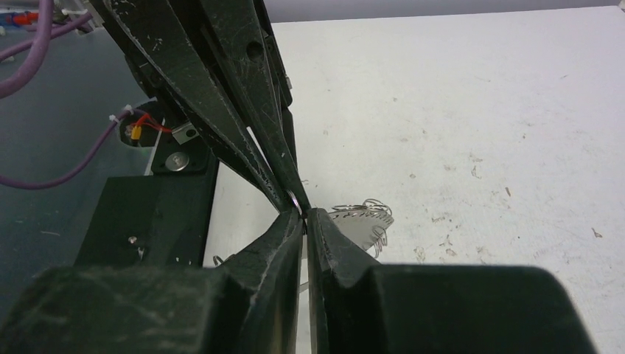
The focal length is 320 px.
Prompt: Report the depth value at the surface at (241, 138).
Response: Estimated at 0.146 m.

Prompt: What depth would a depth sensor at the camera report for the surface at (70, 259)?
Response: That's 0.339 m.

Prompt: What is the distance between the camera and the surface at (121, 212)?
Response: Close to 0.368 m.

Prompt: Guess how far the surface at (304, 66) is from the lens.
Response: It's roughly 0.519 m from the lens.

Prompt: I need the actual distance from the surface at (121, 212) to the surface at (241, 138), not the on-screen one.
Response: It's about 0.296 m.

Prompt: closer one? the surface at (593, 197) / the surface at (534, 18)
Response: The closer one is the surface at (593, 197).

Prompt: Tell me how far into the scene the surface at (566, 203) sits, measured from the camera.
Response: About 0.358 m from the camera.

